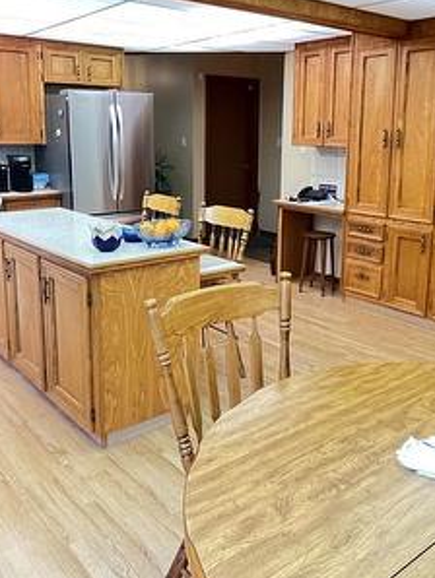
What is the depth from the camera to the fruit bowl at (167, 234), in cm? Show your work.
Edge pixels: (138, 232), (189, 229)
Actual size across the line of sight ≈ 24.4 cm
Size in pixels = sqrt((189 - 138)^2 + (232 - 229)^2) = 51 px
Focal length ≈ 560 px
Depth = focal length * actual size / size in pixels = 560 * 24.4 / 51 = 267.9 cm
